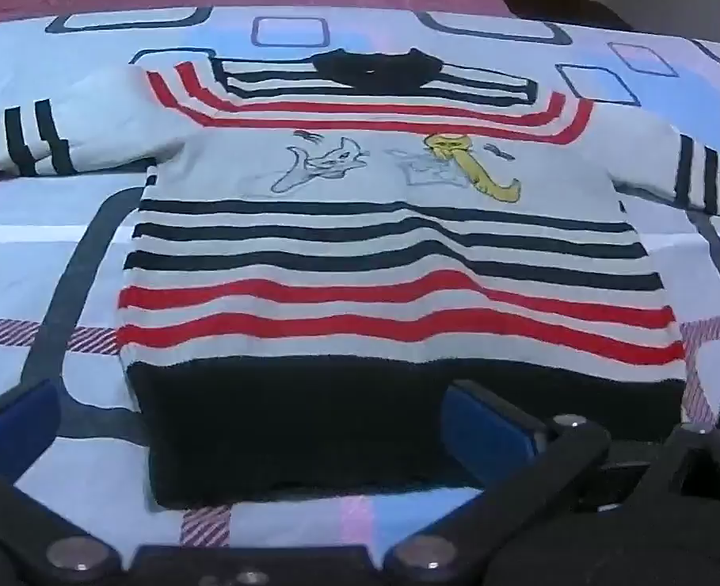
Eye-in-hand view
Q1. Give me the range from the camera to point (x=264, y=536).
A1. 11.2 inches.

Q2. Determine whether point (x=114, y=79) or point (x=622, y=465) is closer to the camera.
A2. Point (x=622, y=465).

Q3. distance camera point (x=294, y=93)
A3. 23.9 inches.

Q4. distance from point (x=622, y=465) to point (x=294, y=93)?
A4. 22.9 inches.

